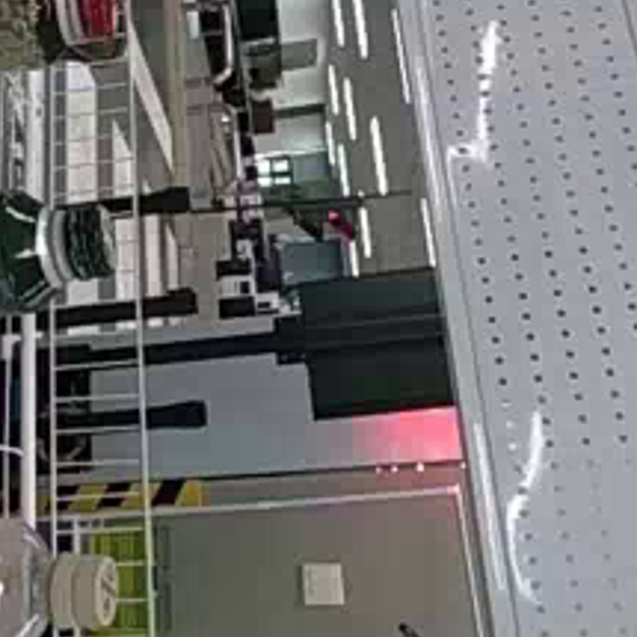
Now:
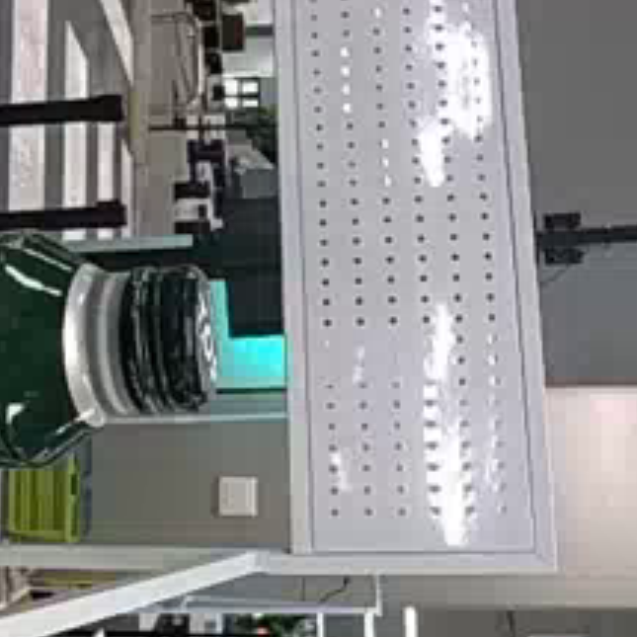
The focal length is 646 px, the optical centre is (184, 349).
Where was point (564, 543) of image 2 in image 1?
out of view
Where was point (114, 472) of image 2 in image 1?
[191, 563]
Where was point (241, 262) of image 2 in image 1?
[324, 344]
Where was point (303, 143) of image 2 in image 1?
[461, 240]
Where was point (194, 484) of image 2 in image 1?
[276, 573]
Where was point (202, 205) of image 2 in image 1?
[245, 282]
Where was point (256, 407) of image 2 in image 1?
[335, 488]
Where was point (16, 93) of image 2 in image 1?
[71, 189]
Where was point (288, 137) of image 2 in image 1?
[445, 235]
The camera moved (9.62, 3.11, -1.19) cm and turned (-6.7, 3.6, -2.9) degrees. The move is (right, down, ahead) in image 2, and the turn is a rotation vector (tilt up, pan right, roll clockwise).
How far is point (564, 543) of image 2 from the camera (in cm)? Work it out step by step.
Same point in image 1: out of view, so can't triangulate
Depth by eye ≈ 198.0 cm
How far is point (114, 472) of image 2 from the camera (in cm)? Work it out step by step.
Same point in image 1: (191, 563)
Lens distortion: small
With the camera's turn undone = (191, 563) rotated by (6.7, -3.6, 2.9) degrees = (142, 481)
Disparity in x = 142 - 114 = 28 px
Pixels from centre = 142 - 184 = -42 px
Depth = (focal length * move right - pixels from centre * move ahead) / disparity = (646 * 9.62 - (-42) * (-1.19)) / 28 = (6214.52 - 49.98) / 28 = 6164.54 / 28 = 220.2 cm
